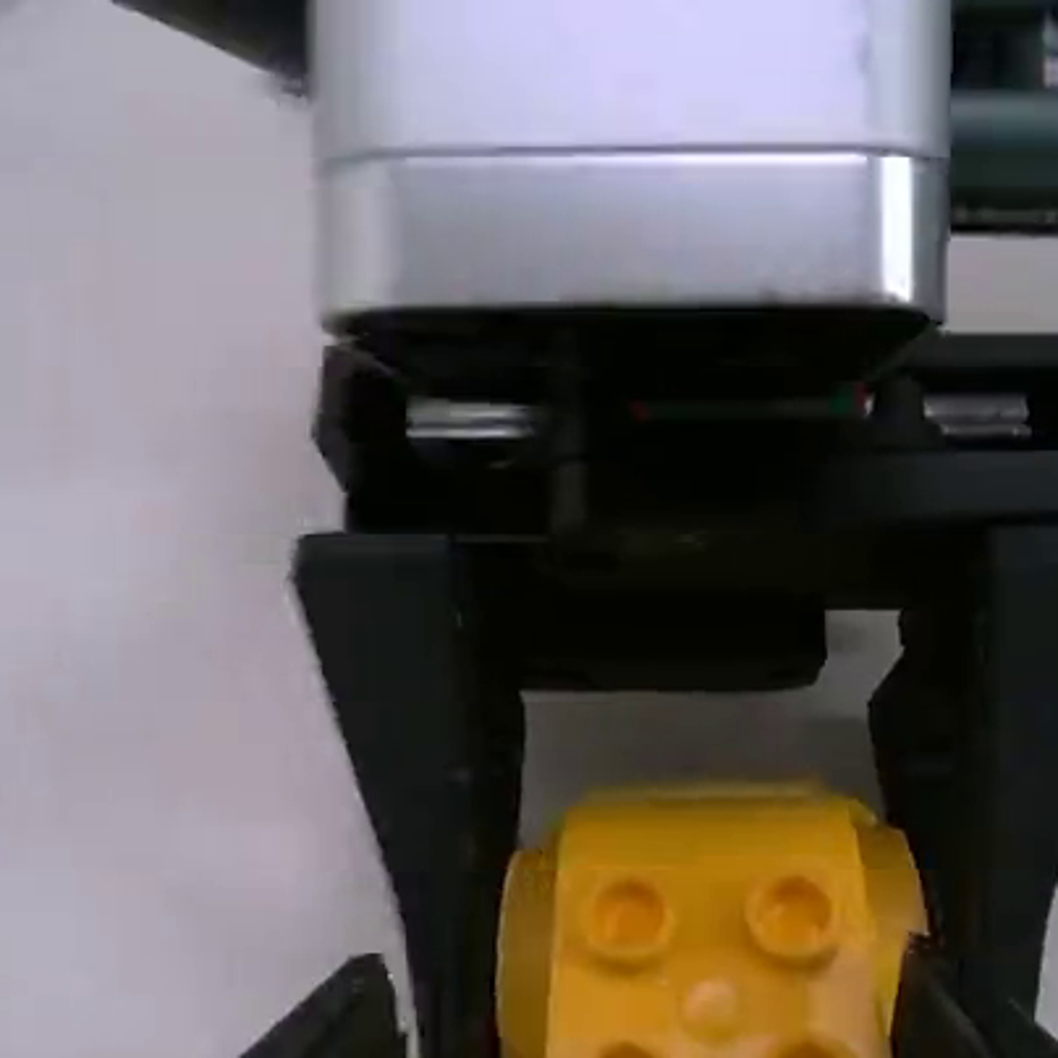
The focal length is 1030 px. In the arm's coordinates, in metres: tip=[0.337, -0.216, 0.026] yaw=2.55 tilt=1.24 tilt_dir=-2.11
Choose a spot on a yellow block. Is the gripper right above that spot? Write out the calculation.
Yellow block: pixel (713, 996)
Spot straight below the gripper: (657, 1042)
Error right in the image ≈ 0.006 m
Error up in the image ≈ 0.004 m
Image right, in the arm's axes = (cos(yaw), sin(yaw)) = (cos(2.55), sin(2.55)) = (-0.830, 0.558)
Image up, in the arm's axes = (-sin(yaw), cos(yaw)) = (-0.558, -0.830)
Move = error right · image right + error up · image up = 0.006 · (-0.830, 0.558) + 0.004 · (-0.558, -0.830) = (-0.007, 0.000) m
Goal = tip + move = (0.337, -0.216) + (-0.007, 0.000) = (0.330, -0.216) m
Length of the move = √((-0.007)² + 0.000²) = 0.007 m
Lined up (within 0.02 m)? 0.007 < 0.02, so yes
